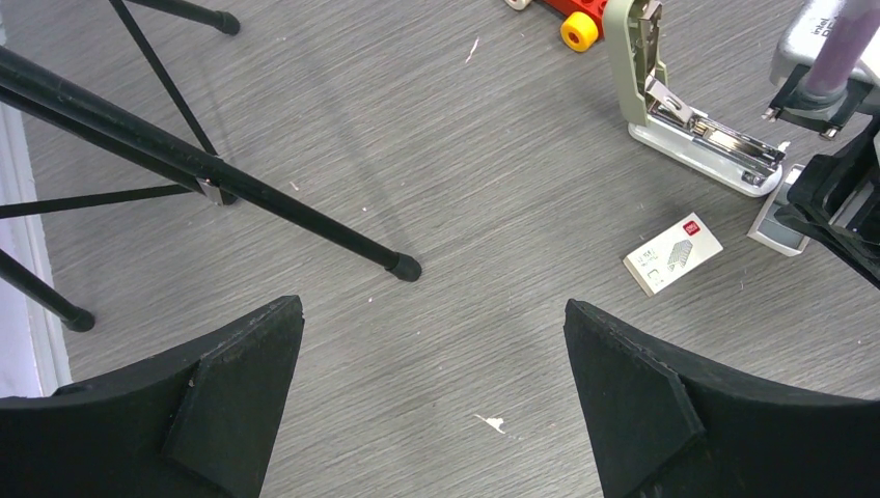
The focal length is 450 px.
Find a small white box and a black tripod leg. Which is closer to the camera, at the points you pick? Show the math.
Small white box: pixel (677, 251), depth ≈ 29.7 cm
Black tripod leg: pixel (78, 319), depth ≈ 36.7 cm
Depths: 29.7 < 36.7
Answer: small white box
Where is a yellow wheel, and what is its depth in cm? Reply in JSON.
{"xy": [578, 30], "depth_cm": 33.4}
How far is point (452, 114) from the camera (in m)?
0.363
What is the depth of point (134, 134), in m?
0.196
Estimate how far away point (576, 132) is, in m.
0.342
